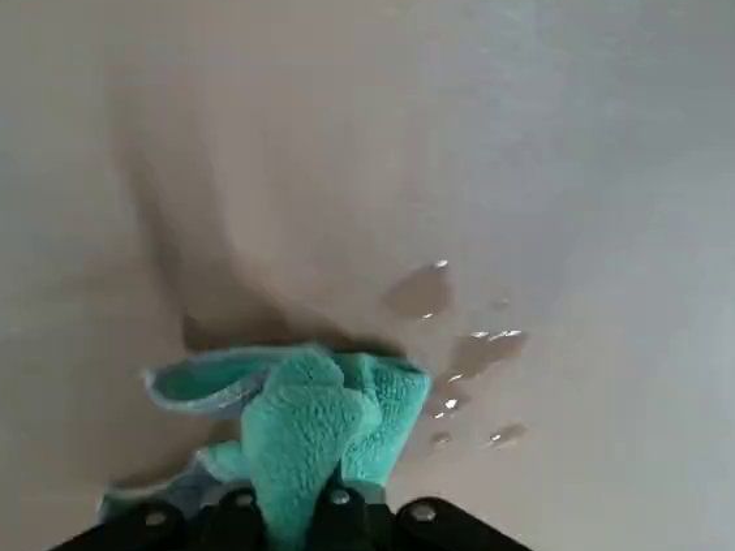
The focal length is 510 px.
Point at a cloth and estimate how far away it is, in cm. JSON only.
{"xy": [321, 409], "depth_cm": 12.6}
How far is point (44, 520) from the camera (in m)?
0.205
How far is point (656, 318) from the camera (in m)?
0.202
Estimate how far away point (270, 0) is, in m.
0.113
